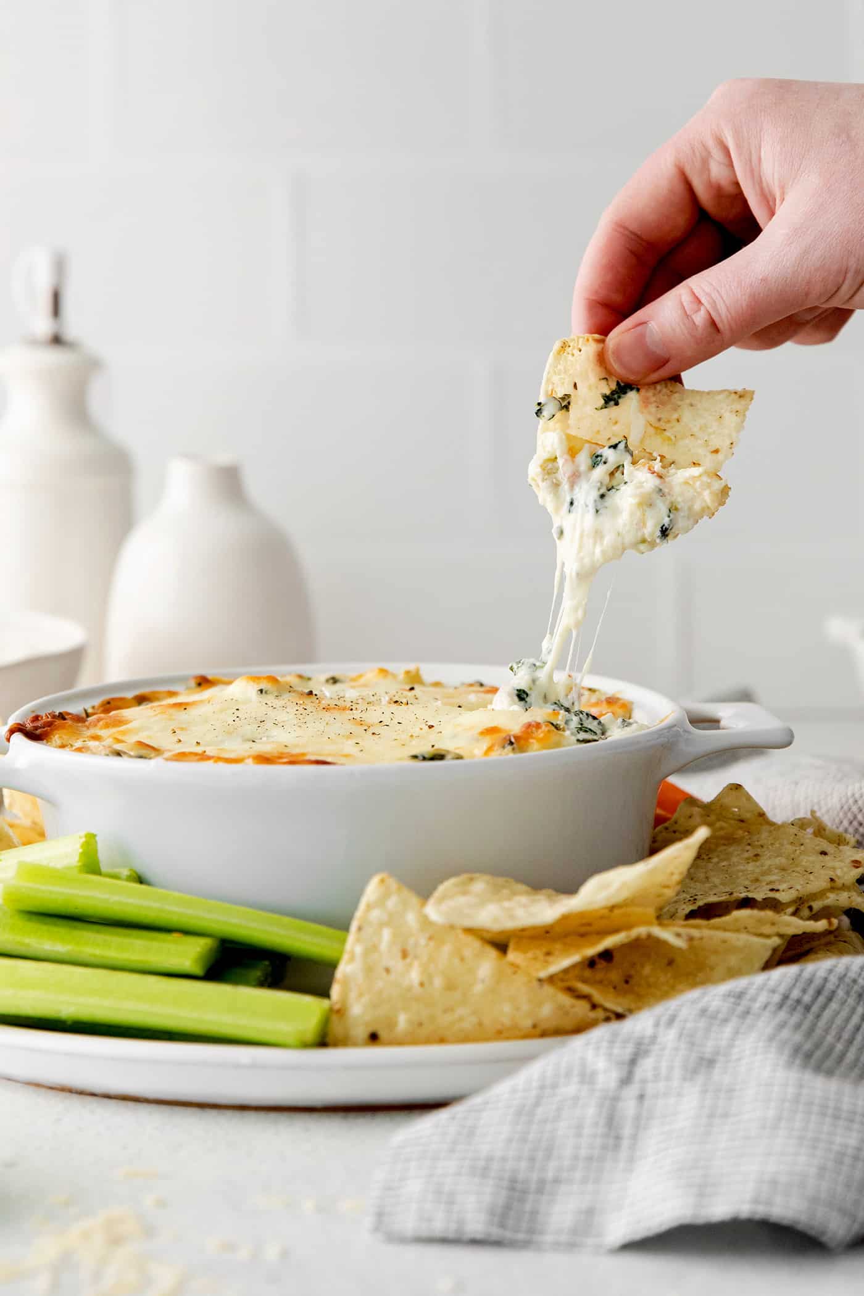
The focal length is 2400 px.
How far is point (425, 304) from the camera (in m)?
1.44
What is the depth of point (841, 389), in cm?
144.7
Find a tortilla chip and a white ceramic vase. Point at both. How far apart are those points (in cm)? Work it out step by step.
Tortilla chip: at (558, 909), depth ≈ 59.8 cm
White ceramic vase: at (206, 582), depth ≈ 104.5 cm
Difference across the image ≈ 16.0 cm
Depth difference = 104.5 - 59.8 = 44.7 cm
Total distance = sqrt(difference across the image^2 + depth difference^2) = sqrt(16.0^2 + 44.7^2) = 47.5 cm
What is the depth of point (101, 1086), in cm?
59.6
